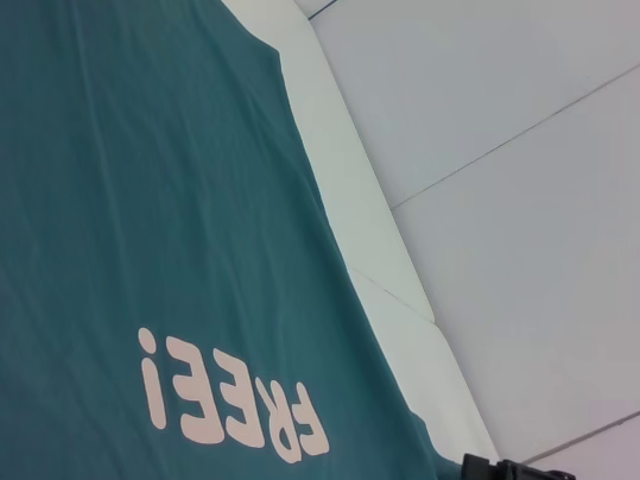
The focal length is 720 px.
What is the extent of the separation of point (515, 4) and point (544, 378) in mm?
512

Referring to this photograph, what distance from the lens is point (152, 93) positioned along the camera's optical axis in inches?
19.34

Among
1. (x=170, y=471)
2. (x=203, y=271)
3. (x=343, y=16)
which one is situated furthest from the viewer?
(x=343, y=16)

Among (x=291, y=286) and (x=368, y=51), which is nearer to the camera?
(x=291, y=286)

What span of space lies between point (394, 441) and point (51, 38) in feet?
1.194

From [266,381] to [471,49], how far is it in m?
0.744

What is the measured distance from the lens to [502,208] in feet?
3.128

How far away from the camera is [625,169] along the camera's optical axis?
34.92 inches

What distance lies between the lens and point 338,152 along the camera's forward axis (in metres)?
0.921

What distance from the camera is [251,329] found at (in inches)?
17.52

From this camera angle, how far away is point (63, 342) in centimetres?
28.7

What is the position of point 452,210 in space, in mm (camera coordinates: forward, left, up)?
(990, -180, 40)

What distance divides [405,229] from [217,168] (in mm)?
530

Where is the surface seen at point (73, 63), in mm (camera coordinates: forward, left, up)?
(413, 142, 102)

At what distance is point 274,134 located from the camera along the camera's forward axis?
2.275 ft

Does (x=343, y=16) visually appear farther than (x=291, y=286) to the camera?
Yes

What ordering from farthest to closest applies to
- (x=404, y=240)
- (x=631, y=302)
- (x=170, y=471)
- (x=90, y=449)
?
(x=404, y=240)
(x=631, y=302)
(x=170, y=471)
(x=90, y=449)

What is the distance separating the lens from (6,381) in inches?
9.87

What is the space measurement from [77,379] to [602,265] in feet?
2.388

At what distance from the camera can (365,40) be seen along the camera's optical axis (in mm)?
1141

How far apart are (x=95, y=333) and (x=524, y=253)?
71.0 centimetres

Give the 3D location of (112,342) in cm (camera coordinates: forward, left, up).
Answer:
(31.5, 9.1, -4.5)
